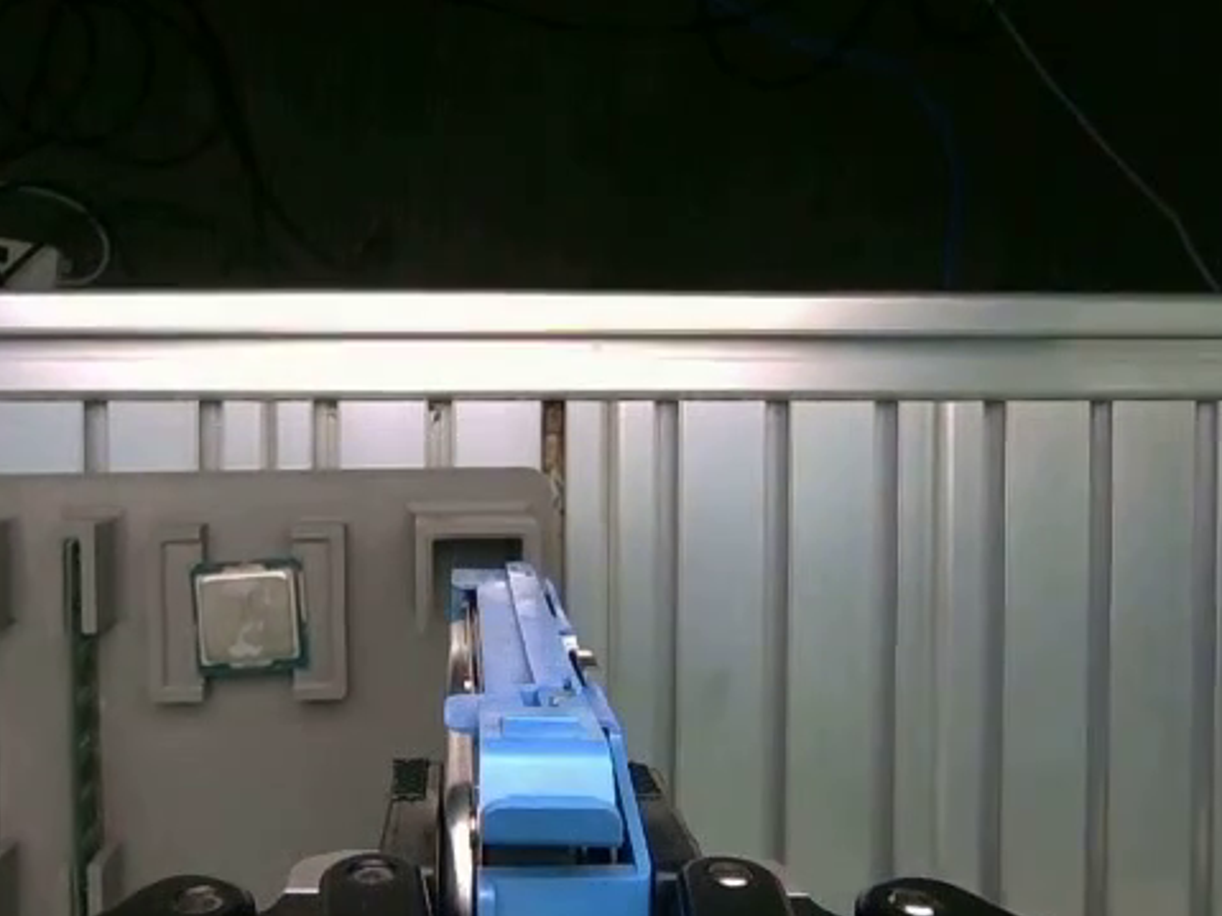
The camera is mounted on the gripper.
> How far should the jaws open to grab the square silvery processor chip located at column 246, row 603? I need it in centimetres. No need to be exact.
Around 4 centimetres, I'd say.
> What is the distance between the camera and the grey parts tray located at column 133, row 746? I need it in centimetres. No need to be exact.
It's 34 centimetres away.
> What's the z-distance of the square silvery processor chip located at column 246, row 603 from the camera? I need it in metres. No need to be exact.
I'd say 0.33 metres.
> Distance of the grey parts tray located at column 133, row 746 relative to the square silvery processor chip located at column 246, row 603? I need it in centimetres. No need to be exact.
Roughly 7 centimetres in a straight line.
